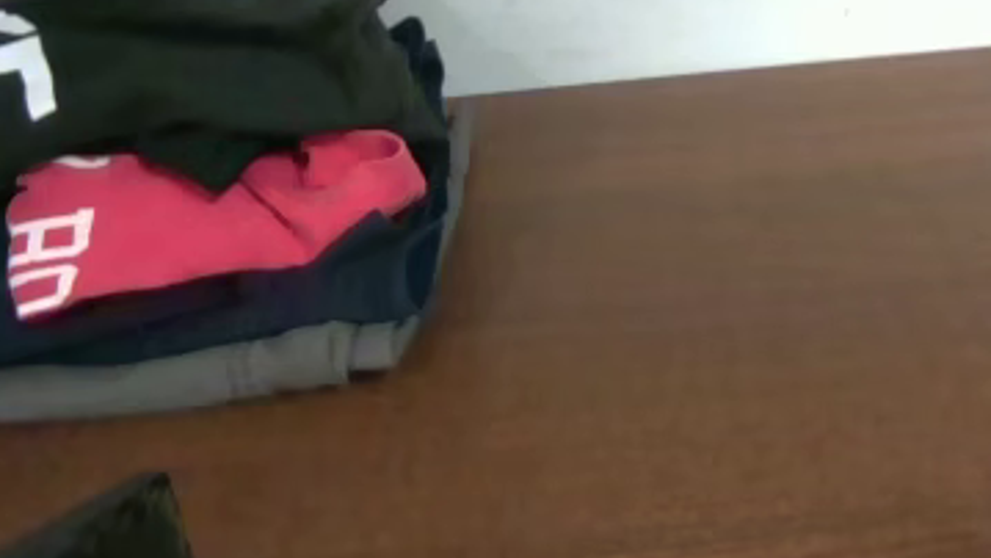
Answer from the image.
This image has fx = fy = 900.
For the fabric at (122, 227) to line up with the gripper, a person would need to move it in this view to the right.
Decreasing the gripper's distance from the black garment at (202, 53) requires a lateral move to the left.
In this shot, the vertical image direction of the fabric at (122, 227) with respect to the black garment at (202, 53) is down.
